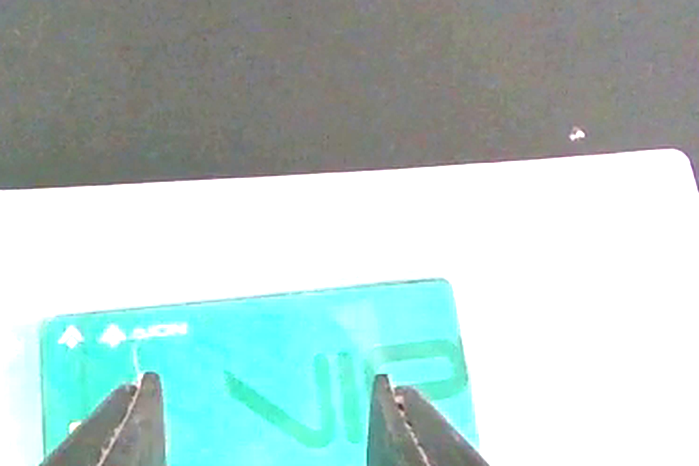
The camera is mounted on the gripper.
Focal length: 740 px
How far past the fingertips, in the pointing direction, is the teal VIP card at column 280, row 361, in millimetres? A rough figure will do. Roughly 61 mm.
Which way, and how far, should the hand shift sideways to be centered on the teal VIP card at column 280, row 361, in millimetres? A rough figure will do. Best guess: 3 mm to the right.
